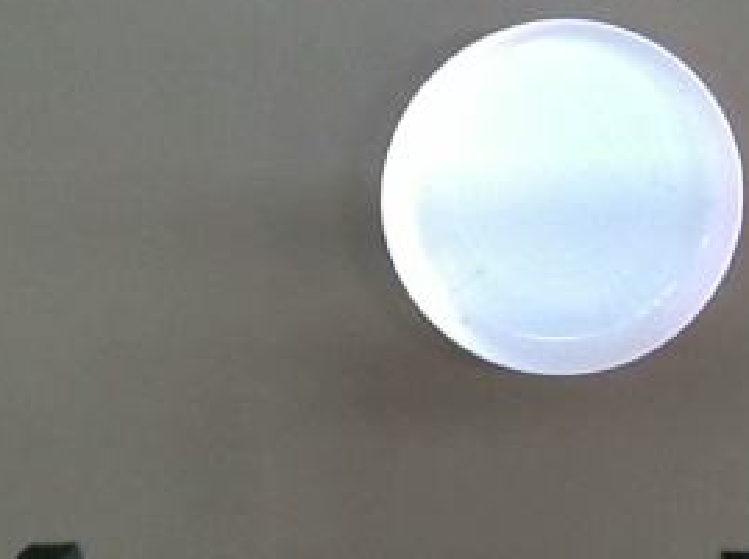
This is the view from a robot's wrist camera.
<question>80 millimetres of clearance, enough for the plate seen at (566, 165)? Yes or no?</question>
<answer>No</answer>
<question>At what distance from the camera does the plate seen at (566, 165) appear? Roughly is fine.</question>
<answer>566 millimetres</answer>
